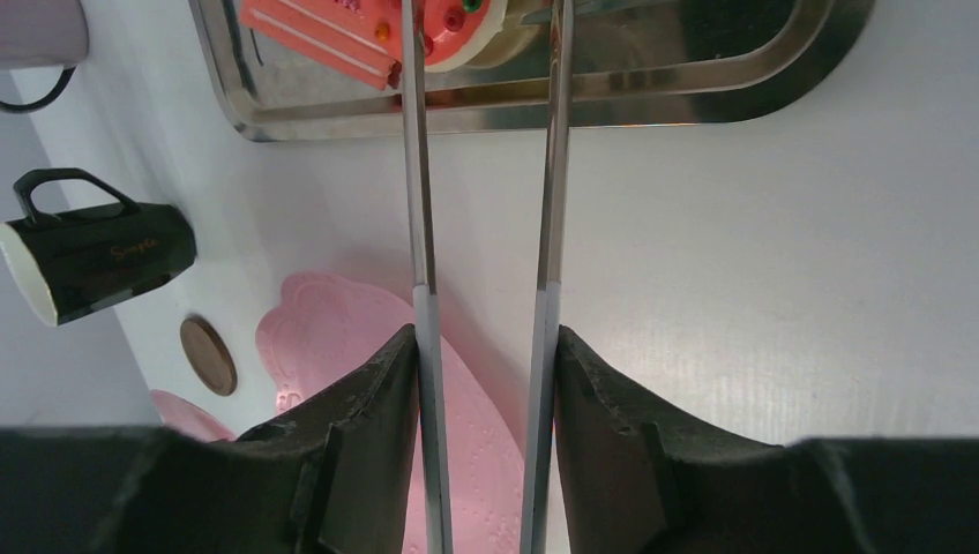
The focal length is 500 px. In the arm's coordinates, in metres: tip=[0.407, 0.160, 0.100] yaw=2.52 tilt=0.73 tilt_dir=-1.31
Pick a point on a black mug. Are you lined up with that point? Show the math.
Black mug: pixel (96, 254)
Where the gripper would land if it went straight down: (606, 240)
Gap right in the picture ~ -0.370 m
Gap up in the picture ~ -0.071 m
Picture right, in the arm's axes = (cos(yaw), sin(yaw)) = (cos(2.52), sin(2.52)) = (-0.813, 0.582)
Picture up, in the arm's axes = (-sin(yaw), cos(yaw)) = (-0.582, -0.813)
Move = gap right * picture right + gap up * picture up = -0.370 * (-0.813, 0.582) + (-0.071) * (-0.582, -0.813) = (0.342, -0.158) m
Goal = tip + move = (0.407, 0.160) + (0.342, -0.158) = (0.749, 0.002) m
Length of the move = sqrt(0.342**2 + (-0.158)**2) = 0.377 m
Lined up (within 0.02 m)? 0.377 >= 0.02, so no
